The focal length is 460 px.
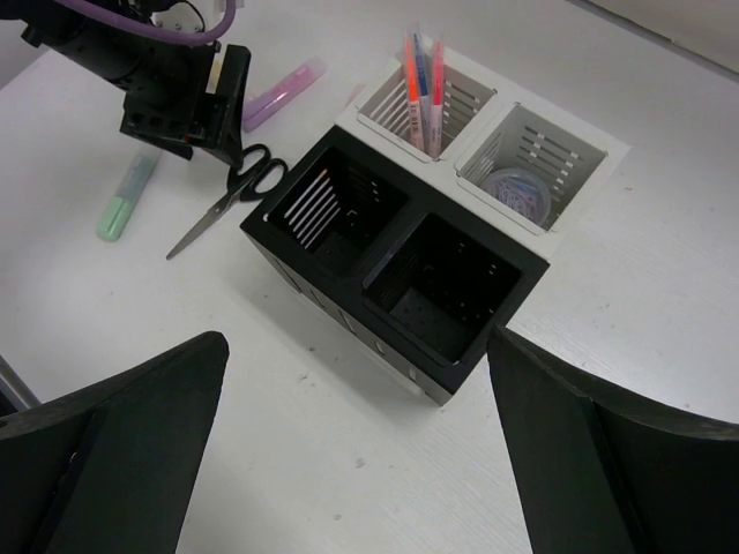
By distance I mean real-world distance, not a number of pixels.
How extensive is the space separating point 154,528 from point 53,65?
0.670 m

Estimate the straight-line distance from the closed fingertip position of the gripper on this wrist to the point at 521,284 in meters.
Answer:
0.173

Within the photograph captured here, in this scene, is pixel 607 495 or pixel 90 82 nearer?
pixel 607 495

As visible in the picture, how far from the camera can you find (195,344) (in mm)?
127

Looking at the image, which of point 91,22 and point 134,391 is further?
point 91,22

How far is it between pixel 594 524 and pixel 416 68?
1.132 ft

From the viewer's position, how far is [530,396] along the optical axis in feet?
0.360

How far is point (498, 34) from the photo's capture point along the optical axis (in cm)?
51.7

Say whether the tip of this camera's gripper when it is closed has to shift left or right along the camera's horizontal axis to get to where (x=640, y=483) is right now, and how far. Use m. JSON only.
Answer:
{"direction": "right", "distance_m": 0.044}

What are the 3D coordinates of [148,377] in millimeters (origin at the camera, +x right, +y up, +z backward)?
(-50, -22, -101)

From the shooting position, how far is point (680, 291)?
1.334 feet

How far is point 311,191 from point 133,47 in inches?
6.19

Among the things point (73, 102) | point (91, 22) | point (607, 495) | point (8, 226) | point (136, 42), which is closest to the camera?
point (607, 495)

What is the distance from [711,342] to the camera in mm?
391

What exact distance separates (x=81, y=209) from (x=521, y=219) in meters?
0.462

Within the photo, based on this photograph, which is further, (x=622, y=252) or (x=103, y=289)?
(x=103, y=289)

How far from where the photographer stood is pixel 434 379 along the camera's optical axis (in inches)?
10.96

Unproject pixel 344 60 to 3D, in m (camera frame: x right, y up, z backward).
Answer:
(-0.031, 0.254, -0.525)

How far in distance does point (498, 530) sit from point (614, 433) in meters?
0.345

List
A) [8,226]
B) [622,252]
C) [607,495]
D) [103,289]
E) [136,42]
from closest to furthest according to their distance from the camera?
[607,495] → [136,42] → [622,252] → [103,289] → [8,226]

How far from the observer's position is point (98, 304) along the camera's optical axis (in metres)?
0.458

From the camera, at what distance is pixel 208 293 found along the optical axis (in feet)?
1.475

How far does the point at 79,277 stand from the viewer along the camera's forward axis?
1.541ft

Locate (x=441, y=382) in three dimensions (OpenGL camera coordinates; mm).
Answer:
(42, -62, -277)

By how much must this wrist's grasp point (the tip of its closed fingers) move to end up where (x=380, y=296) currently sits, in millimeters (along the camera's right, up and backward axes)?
(12, 7, -194)

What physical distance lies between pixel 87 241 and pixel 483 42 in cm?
48.9

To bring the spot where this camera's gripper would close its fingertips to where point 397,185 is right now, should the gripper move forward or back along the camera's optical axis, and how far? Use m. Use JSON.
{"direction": "forward", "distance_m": 0.172}
